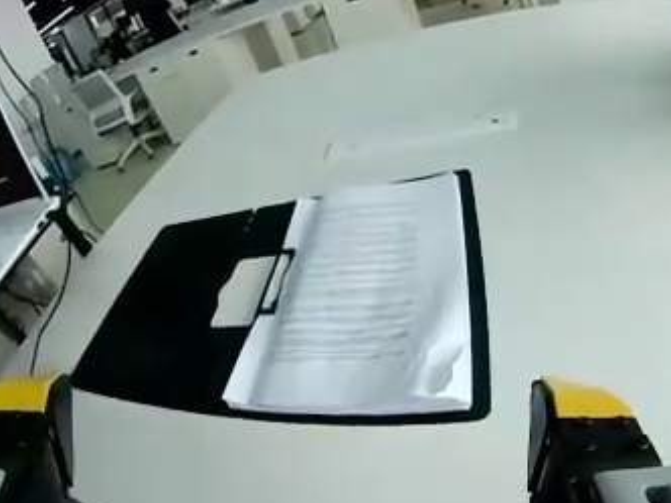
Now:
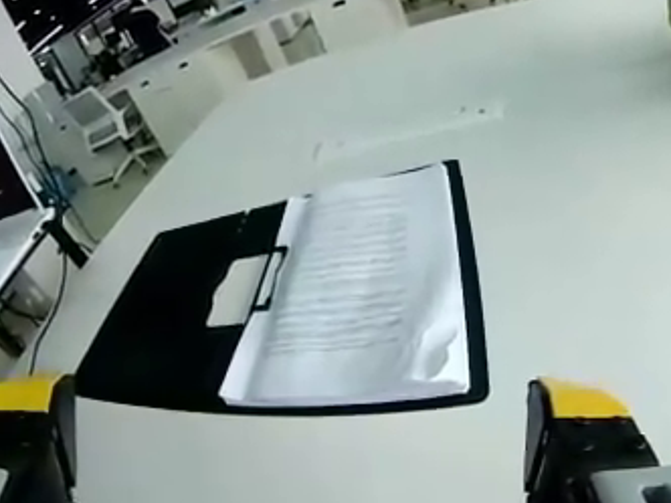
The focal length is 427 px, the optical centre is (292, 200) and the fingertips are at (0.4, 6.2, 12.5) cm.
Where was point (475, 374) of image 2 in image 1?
[478, 392]
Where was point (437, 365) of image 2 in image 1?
[441, 381]
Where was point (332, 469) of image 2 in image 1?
[334, 478]
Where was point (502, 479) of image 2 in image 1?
[502, 494]
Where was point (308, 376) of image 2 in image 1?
[312, 385]
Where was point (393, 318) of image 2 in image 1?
[399, 330]
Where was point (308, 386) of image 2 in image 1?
[312, 395]
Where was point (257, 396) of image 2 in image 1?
[261, 402]
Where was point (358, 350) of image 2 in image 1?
[364, 361]
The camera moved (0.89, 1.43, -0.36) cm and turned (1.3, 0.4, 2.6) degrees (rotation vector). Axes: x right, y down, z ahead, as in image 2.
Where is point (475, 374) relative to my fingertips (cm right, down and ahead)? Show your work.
In image 1: (478, 392)
Lens distortion: too large to triangulate
Depth ≈ 27.6 cm
Right of the camera ≈ 13.6 cm
Down from the camera ≈ 12.9 cm
Offset = (right, down, depth) − fingertips = (13.6, 12.9, 27.6) − (0.4, 6.2, 12.5) = (13.2, 6.7, 15.1) cm
Between the fingers? no
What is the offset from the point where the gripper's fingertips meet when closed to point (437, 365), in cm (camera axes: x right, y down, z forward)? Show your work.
In image 1: (441, 381)
Lens distortion: too large to triangulate
Depth ≈ 28.6 cm
Right of the camera ≈ 10.7 cm
Down from the camera ≈ 12.2 cm
Offset = (right, down, depth) − fingertips = (10.7, 12.2, 28.6) − (0.4, 6.2, 12.5) = (10.3, 6.0, 16.1) cm
Between the fingers? no
